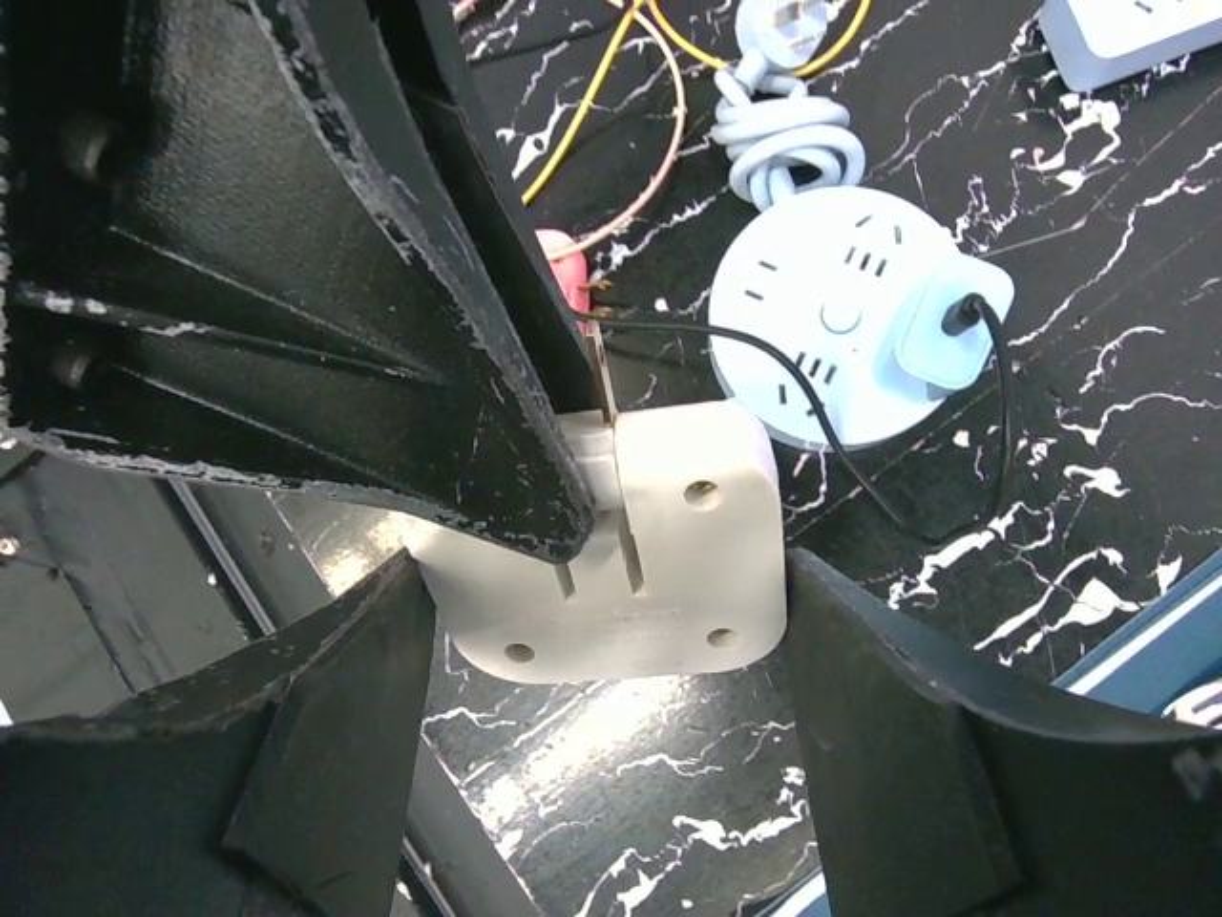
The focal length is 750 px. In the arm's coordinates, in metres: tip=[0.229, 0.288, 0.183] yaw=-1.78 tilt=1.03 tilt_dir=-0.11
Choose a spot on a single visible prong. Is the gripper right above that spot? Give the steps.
Single visible prong: pixel (604, 392)
Going straight down, the gripper lands at: (609, 564)
Error right in the picture ≈ 0.005 m
Error up in the picture ≈ 0.027 m
Picture right, in the arm's axes = (cos(yaw), sin(yaw)) = (cos(-1.78), sin(-1.78)) = (-0.208, -0.978)
Picture up, in the arm's axes = (-sin(yaw), cos(yaw)) = (0.978, -0.208)
Move = error right · picture right + error up · picture up = 0.005 · (-0.208, -0.978) + 0.027 · (0.978, -0.208) = (0.025, -0.011) m
Goal = tip + move = (0.229, 0.288) + (0.025, -0.011) = (0.254, 0.277) m
Distance to move = √(0.025² + (-0.011)²) = 0.027 m
Lined up (within 0.02 m)? 0.027 ≥ 0.02, so no
